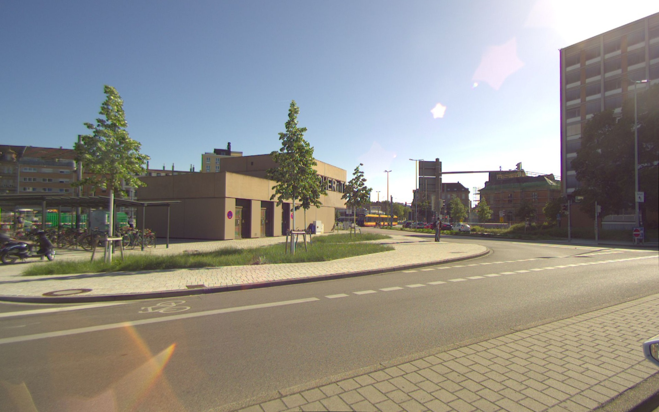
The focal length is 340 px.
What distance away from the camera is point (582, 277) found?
26.9 ft

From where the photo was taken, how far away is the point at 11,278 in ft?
27.4

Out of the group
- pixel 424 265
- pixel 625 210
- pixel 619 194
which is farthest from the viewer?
pixel 625 210

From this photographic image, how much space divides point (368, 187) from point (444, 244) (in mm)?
9535

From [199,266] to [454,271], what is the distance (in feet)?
24.9

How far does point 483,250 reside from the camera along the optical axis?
621 inches

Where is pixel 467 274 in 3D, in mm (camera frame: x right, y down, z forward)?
(3495, 1643, 8705)

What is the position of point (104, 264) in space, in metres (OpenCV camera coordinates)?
(-7.05, 1.67, 10.50)

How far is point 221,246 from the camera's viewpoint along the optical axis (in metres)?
17.6

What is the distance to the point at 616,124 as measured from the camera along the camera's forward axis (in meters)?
42.2

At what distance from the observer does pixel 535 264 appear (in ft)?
34.8

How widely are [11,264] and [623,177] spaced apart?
5362cm

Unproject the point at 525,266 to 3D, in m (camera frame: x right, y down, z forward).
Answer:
(5.83, 1.68, 10.19)

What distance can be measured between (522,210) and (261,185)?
141 ft

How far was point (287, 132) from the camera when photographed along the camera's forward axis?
1359cm

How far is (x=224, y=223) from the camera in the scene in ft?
76.3

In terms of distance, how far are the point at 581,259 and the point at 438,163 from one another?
15433mm

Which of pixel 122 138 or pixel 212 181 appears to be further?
pixel 212 181

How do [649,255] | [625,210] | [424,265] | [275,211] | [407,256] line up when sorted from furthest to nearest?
1. [625,210]
2. [275,211]
3. [649,255]
4. [407,256]
5. [424,265]

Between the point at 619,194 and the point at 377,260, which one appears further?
the point at 619,194

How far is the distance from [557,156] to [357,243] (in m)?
76.2

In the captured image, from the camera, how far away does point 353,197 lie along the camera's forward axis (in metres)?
26.2

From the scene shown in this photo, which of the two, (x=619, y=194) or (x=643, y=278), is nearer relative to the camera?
(x=643, y=278)
